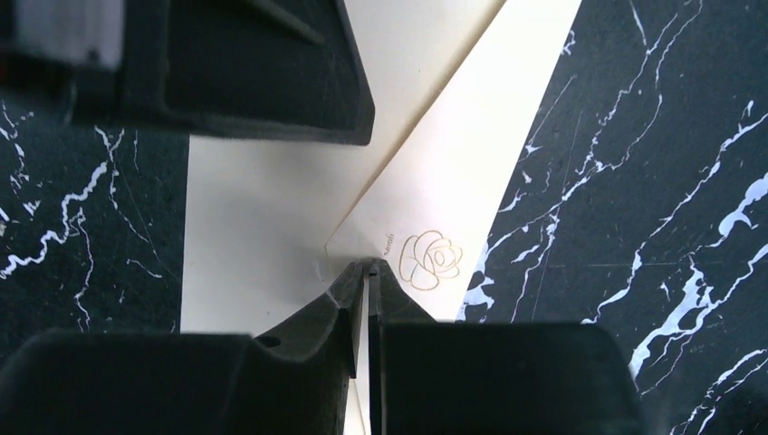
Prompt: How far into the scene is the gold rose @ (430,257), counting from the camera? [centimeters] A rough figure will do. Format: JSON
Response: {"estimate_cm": 15}

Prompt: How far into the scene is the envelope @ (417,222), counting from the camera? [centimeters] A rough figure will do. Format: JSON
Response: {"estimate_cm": 14}

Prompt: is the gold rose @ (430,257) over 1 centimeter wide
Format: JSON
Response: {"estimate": true}

